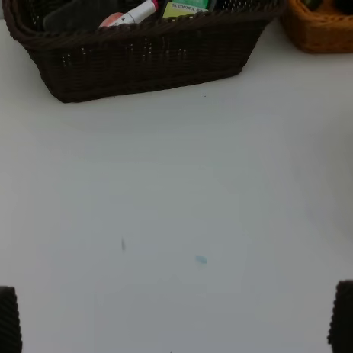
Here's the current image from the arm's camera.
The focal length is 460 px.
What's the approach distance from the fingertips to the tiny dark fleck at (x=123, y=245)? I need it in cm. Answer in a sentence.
The remaining forward travel before the fingers are even with the tiny dark fleck at (x=123, y=245) is 26.9 cm.
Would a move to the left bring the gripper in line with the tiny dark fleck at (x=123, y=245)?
Yes.
